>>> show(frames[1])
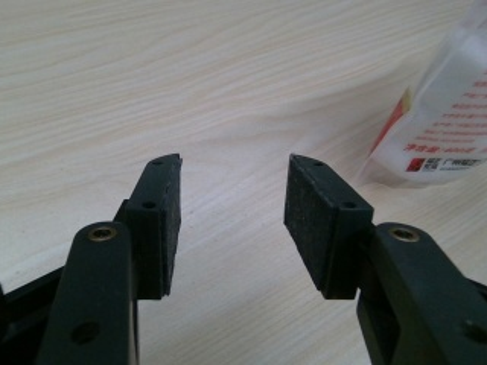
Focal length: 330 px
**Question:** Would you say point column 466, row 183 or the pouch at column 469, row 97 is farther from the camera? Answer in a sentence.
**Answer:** Point column 466, row 183 is farther.

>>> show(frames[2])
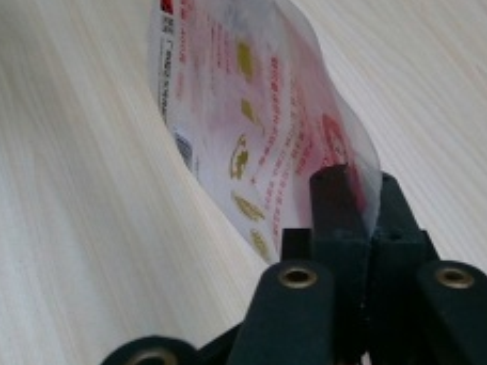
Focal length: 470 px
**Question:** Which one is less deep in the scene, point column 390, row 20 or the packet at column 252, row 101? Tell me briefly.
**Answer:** Should be the packet at column 252, row 101.

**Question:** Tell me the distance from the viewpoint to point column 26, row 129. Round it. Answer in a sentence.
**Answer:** The depth is 35 centimetres.

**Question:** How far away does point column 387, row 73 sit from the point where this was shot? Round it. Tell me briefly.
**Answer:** 39 centimetres.

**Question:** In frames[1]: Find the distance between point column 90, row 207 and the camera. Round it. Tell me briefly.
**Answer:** 17 centimetres or so.

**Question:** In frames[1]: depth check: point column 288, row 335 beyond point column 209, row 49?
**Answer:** No.

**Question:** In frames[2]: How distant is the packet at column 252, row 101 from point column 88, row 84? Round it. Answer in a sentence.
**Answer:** That's roughly 25 centimetres.

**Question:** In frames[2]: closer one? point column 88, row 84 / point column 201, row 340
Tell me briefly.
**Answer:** Looks like point column 201, row 340.

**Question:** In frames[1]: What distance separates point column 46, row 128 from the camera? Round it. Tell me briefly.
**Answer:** 19 centimetres or so.

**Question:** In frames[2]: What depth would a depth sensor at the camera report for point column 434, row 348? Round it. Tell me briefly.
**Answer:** Roughly 6 centimetres from the viewpoint.

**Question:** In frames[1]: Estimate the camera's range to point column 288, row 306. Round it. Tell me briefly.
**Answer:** Approximately 16 centimetres.

